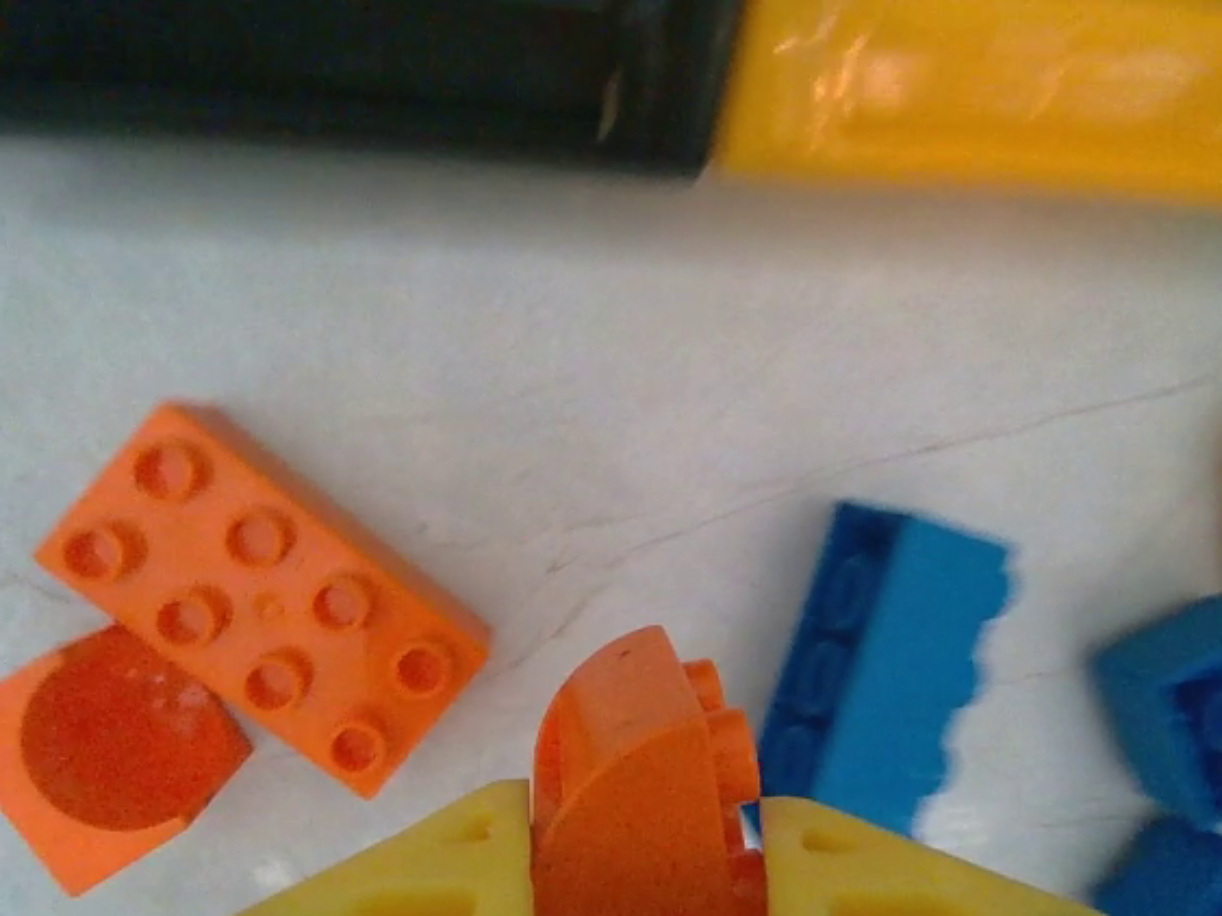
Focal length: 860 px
Q: Suppose the blue brick at 888,660 stays put and the oblong orange brick at 270,617 is blown away from it. Would the oblong orange brick at 270,617 drift to the right in the photo?
Options: no | yes
A: no
Q: If the photo is rotated 180 degrees, on which side of the oblong orange brick at 270,617 does the blue brick at 888,660 appear, left or right?
Options: left | right
A: left
